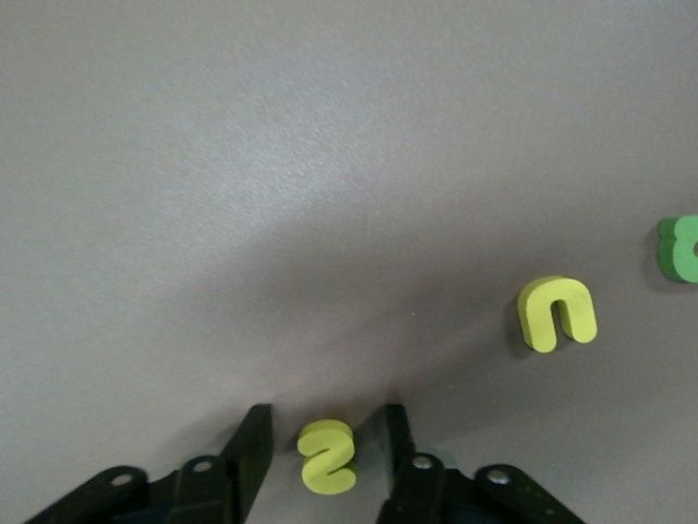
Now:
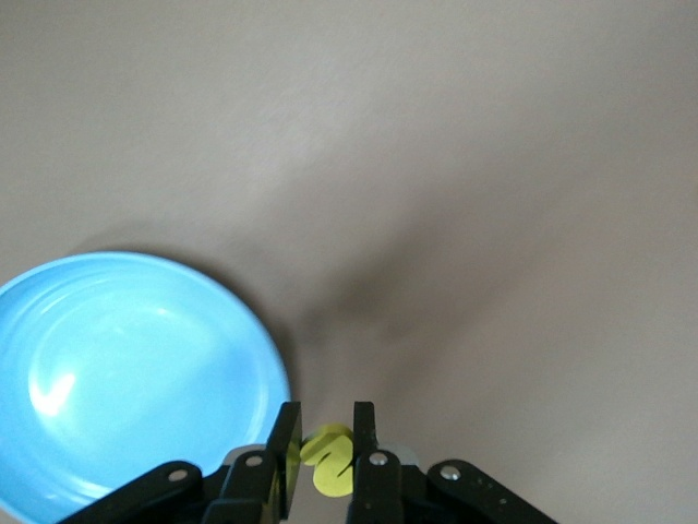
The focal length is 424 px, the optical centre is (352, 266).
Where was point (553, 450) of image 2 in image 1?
out of view
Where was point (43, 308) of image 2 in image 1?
out of view
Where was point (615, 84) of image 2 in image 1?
[341, 97]
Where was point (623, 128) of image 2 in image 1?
[353, 181]
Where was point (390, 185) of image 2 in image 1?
out of view
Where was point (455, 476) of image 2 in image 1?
on the gripper
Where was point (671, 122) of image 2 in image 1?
[451, 187]
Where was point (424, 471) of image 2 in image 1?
on the gripper
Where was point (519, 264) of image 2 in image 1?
[132, 400]
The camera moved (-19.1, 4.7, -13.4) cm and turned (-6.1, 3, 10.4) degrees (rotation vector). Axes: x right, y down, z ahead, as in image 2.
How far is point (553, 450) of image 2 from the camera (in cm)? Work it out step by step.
In image 1: out of view, so can't triangulate
Depth ~ 31.6 cm
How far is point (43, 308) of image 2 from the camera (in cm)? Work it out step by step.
In image 1: out of view, so can't triangulate
Depth ~ 25.1 cm
